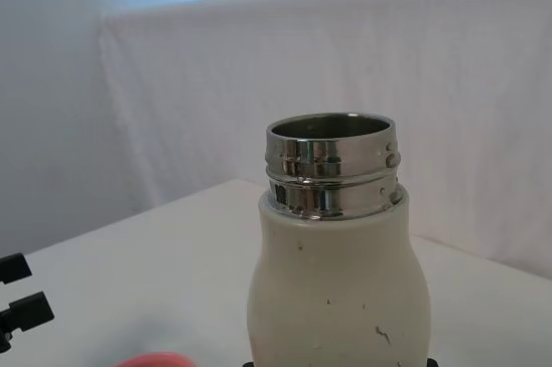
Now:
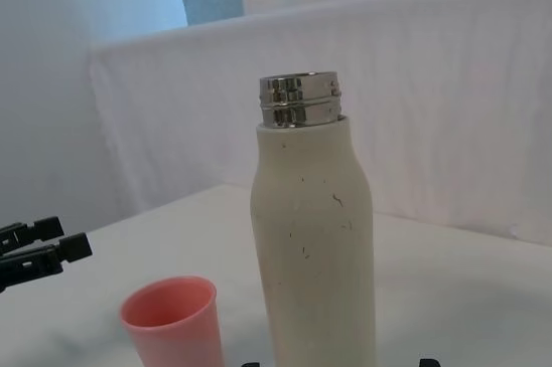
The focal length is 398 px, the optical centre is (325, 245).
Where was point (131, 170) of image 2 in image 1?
[142, 153]
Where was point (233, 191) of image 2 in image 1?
[248, 188]
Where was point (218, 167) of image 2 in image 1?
[233, 160]
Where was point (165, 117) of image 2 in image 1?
[178, 100]
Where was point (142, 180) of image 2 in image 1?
[154, 165]
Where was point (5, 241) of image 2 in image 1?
out of view
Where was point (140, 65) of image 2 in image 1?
[152, 41]
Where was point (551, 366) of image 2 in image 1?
out of view
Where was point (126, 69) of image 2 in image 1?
[137, 44]
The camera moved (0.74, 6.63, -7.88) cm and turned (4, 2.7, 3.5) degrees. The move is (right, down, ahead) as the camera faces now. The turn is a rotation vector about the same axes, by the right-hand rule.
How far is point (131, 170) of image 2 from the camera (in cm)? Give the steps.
Same point in image 1: (142, 153)
Lens distortion: small
With the camera's turn undone = (142, 153) rotated by (-4, -2.7, -3.5) degrees = (117, 192)
Shift in y = 192 - 170 = 22 px
Pixels from centre = 192 - 245 = -53 px
Depth = (focal length · move down - pixels from centre · move ahead) / shift = (398 · 6.63 - (-53) · (-7.88)) / 22 = (2638.74 - 417.64) / 22 = 2221.1 / 22 = 101.0 cm
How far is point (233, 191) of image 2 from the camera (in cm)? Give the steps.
Same point in image 1: (248, 188)
Lens distortion: small
With the camera's turn undone = (248, 188) rotated by (-4, -2.7, -3.5) degrees = (226, 221)
Shift in y = 221 - 191 = 30 px
Pixels from centre = 221 - 245 = -24 px
Depth = (focal length · move down - pixels from centre · move ahead) / shift = (398 · 6.63 - (-24) · (-7.88)) / 30 = (2638.74 - 189.12) / 30 = 2449.62 / 30 = 81.7 cm
